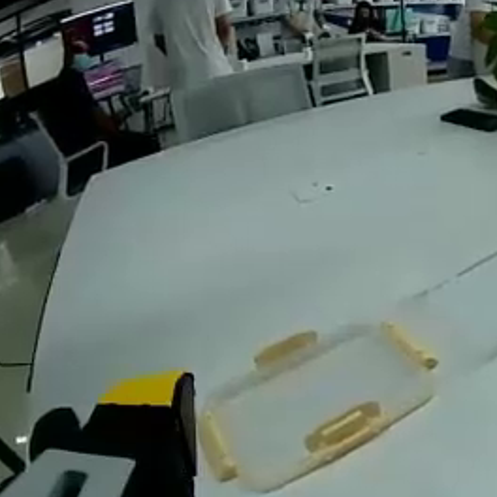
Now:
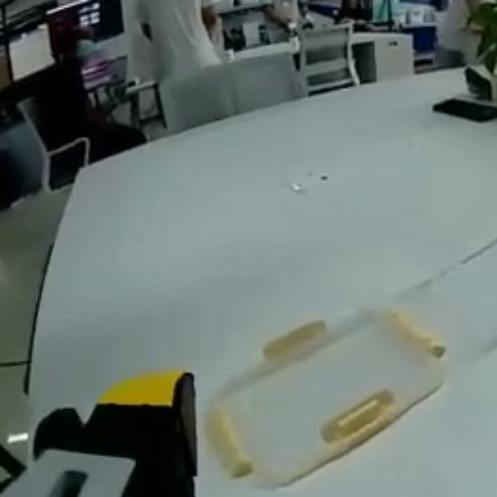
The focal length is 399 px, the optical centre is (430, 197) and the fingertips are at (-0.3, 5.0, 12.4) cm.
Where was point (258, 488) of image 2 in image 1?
[247, 492]
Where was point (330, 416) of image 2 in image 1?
[315, 426]
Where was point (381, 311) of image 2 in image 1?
[375, 323]
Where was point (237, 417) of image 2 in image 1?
[226, 424]
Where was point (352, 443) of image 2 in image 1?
[339, 451]
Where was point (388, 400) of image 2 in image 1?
[374, 411]
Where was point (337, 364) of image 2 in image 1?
[329, 373]
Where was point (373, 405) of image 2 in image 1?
[357, 416]
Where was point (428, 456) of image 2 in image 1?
[414, 468]
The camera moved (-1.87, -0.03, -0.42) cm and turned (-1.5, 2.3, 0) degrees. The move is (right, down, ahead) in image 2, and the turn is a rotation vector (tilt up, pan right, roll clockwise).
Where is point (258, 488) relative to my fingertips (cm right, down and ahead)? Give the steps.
In image 1: (247, 492)
Lens distortion: too large to triangulate
Depth by eye ~ 20.5 cm
Right of the camera ~ -12.0 cm
Down from the camera ~ 20.4 cm
Offset = (right, down, depth) - fingertips = (-12.0, 20.4, 20.5) - (-0.3, 5.0, 12.4) = (-11.7, 15.4, 8.1) cm
Would closing now pinch that exact spot? no
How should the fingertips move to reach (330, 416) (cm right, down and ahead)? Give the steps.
In image 1: (315, 426)
Lens distortion: too large to triangulate
Depth by eye ~ 26.6 cm
Right of the camera ~ -7.6 cm
Down from the camera ~ 16.8 cm
Offset = (right, down, depth) - fingertips = (-7.6, 16.8, 26.6) - (-0.3, 5.0, 12.4) = (-7.3, 11.8, 14.2) cm
Would closing now pinch that exact spot? no
